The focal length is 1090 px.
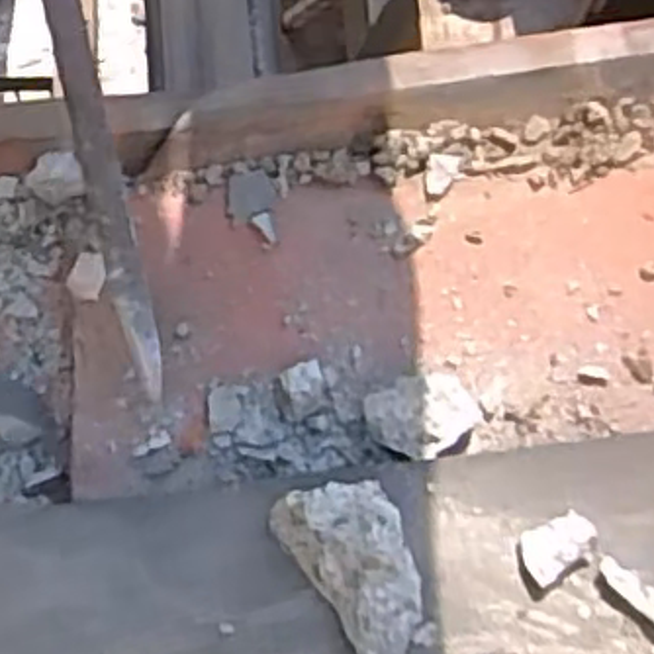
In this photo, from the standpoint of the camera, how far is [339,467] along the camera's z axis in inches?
13.98

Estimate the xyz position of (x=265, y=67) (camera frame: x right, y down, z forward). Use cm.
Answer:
(-2.6, -11.0, 45.9)

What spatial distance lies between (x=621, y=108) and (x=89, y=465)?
0.695 ft

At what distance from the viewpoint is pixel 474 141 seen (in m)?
0.37

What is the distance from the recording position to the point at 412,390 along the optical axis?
34.6 centimetres

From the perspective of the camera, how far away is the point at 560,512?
1.047 ft

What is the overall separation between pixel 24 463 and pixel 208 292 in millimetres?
91

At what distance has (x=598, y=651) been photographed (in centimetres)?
30.8

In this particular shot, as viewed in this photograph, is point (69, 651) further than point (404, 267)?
No

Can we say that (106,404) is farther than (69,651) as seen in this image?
Yes

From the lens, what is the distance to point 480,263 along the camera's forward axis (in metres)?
0.36

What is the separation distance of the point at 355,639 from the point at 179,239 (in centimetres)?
15.0

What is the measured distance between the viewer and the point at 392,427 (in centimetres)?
34.7

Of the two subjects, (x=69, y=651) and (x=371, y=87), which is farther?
(x=371, y=87)

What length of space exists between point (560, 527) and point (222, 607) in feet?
0.32

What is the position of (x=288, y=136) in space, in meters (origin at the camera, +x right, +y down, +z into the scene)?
(-0.013, -0.067, 0.379)

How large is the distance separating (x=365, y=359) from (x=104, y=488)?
0.10 meters

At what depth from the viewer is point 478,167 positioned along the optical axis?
37.0 cm

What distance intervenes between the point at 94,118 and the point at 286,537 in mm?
141

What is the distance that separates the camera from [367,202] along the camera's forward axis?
373 millimetres

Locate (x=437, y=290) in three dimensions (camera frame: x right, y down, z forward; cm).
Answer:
(3.5, -1.2, 36.3)
